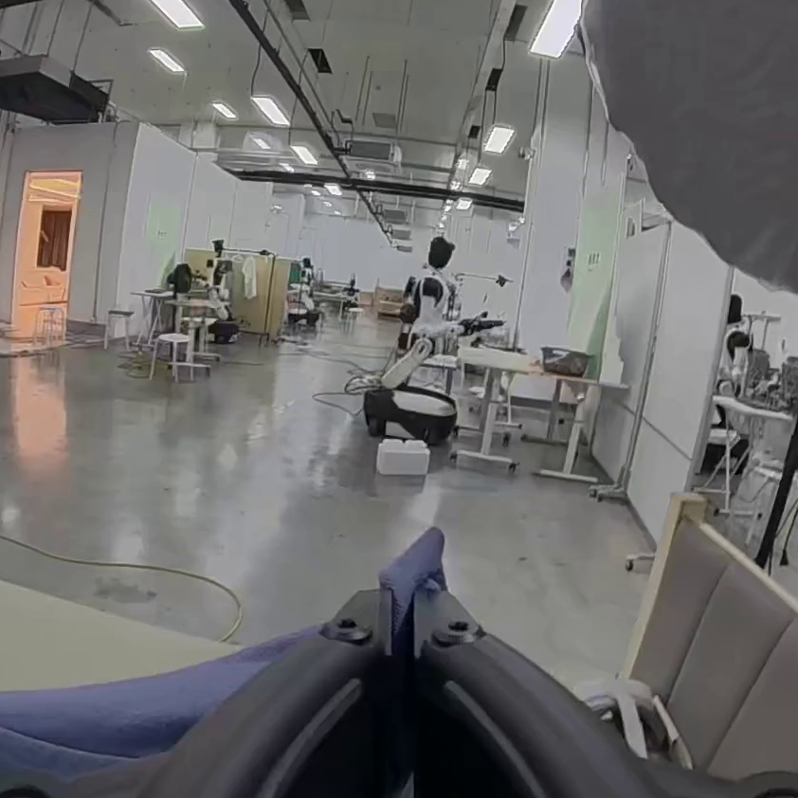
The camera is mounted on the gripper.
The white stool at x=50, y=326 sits 242.2 inches from the camera.
